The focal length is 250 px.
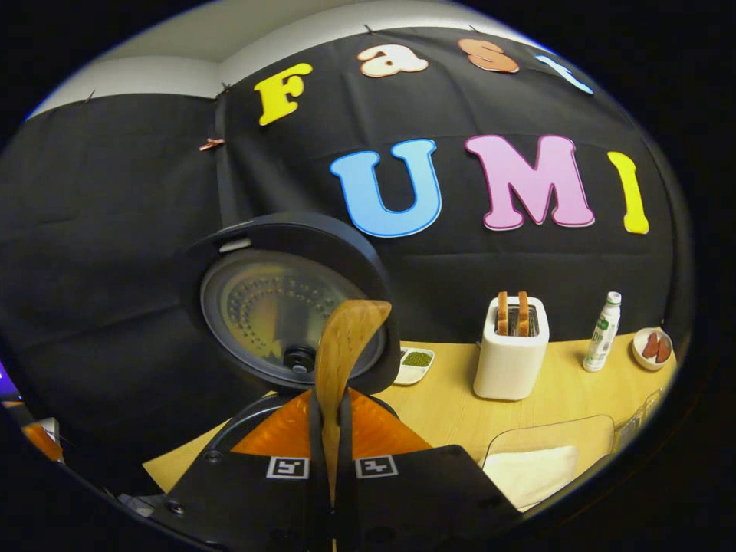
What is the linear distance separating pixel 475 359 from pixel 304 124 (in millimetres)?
991

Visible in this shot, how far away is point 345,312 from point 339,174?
2.292 feet

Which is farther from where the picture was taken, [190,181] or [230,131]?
[230,131]

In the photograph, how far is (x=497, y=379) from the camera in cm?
38.1

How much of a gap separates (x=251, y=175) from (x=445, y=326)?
3.020 ft

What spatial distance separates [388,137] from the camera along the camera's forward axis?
630 mm

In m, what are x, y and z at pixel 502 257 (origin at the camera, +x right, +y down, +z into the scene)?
(0.384, -0.058, 0.618)

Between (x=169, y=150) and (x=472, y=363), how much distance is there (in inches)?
51.84

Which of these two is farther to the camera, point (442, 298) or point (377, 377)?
point (442, 298)

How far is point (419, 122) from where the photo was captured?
590mm

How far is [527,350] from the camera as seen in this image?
33.9 cm

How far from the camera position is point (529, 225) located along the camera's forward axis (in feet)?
1.86

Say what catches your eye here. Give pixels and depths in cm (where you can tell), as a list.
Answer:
- wooden spoon [343,345]: 11.4 cm
- little bowl [654,346]
- clear tray [543,461]
- white toaster [510,353]: 35.8 cm
- small bottle [601,332]

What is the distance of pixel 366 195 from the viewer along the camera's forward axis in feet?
2.28

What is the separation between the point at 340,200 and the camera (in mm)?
730

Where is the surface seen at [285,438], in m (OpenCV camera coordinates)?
(-0.031, 0.077, 0.076)

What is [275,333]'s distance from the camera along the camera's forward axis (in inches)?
9.38

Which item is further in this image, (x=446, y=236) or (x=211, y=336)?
(x=446, y=236)
